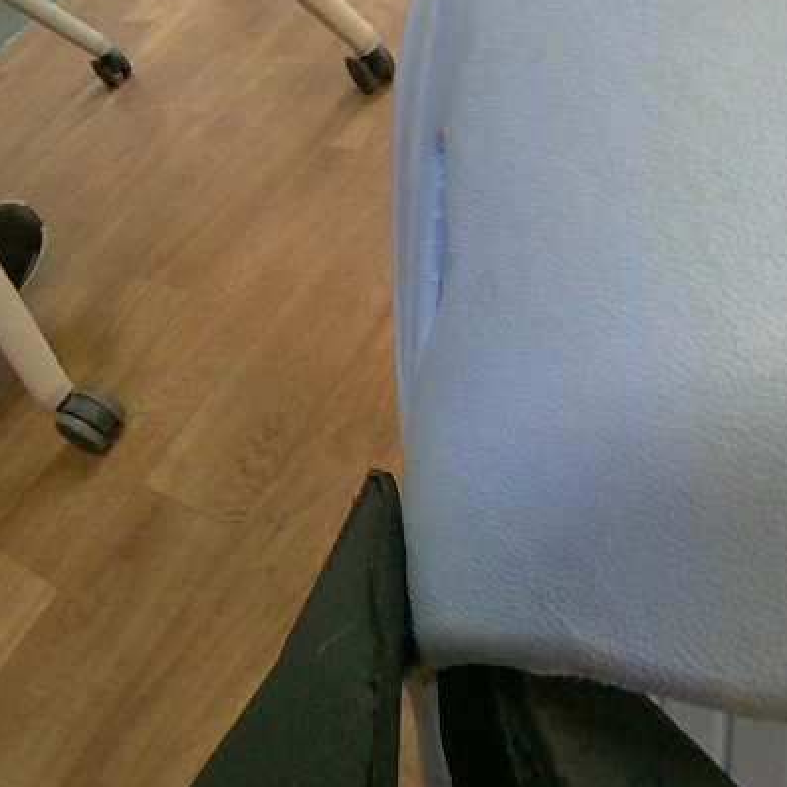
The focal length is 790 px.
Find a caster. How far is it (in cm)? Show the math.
Position in the image: (92, 417)
Endpoints: (63, 403), (115, 433)
Span in pixels = √((115 − 63)² + (433 − 403)²) = 60 px
Actual span ≈ 5.4 cm
Depth = focal length × actual span / span in pixels = 790 × 5.4 / 60 = 71.1 cm
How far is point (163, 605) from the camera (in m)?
0.61
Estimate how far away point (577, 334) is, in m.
0.06
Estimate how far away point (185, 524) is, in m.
0.66
